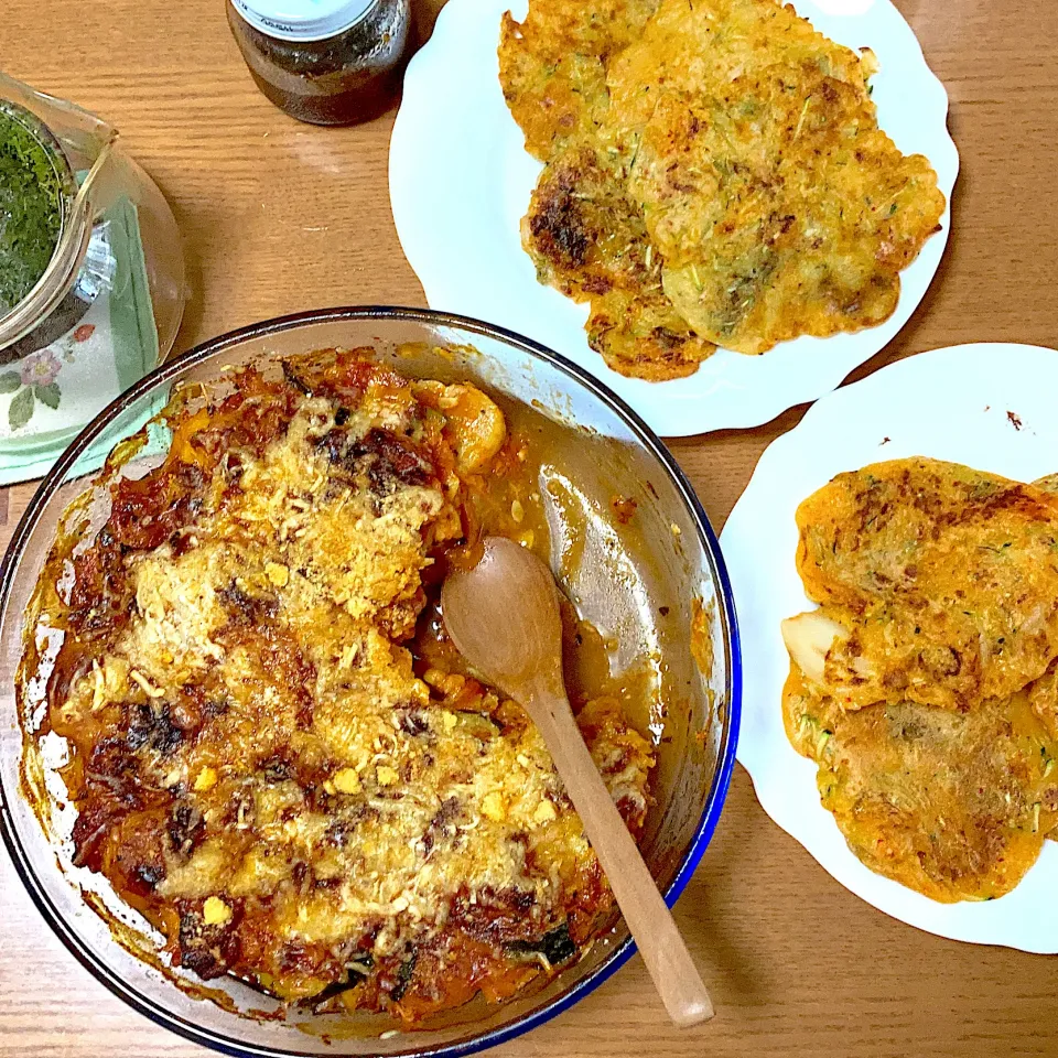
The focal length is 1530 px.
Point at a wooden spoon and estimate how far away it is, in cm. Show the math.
Pixel: (533, 679)
Edges: (487, 540), (695, 1023)
Size in the image = sqrt((695 - 487)**2 + (1023 - 540)**2) = 526 px
True size ~ 18.5 cm
Distance = focal length * true size / size in the image = 1530 * 18.5 / 526 = 53.8 cm
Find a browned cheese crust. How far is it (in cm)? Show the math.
Pixel: (316, 698)
Edges: (195, 389), (432, 1012)
Size in the image = sqrt((432 - 195)**2 + (1012 - 389)**2) = 667 px
True size ~ 22.8 cm
Distance = focal length * true size / size in the image = 1530 * 22.8 / 667 = 52.3 cm
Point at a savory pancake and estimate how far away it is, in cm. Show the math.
Pixel: (780, 207)
Edges: (641, 150), (910, 260)
Size in the image = sqrt((910 - 641)**2 + (260 - 150)**2) = 291 px
True size ~ 10.8 cm
Distance = focal length * true size / size in the image = 1530 * 10.8 / 291 = 56.8 cm
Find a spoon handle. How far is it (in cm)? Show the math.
Pixel: (626, 871)
Edges: (540, 692), (695, 1023)
Size in the image = sqrt((695 - 540)**2 + (1023 - 692)**2) = 365 px
True size ~ 12.0 cm
Distance = focal length * true size / size in the image = 1530 * 12.0 / 365 = 50.3 cm
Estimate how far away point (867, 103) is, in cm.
57.6
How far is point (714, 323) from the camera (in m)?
0.572
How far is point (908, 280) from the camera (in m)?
0.573
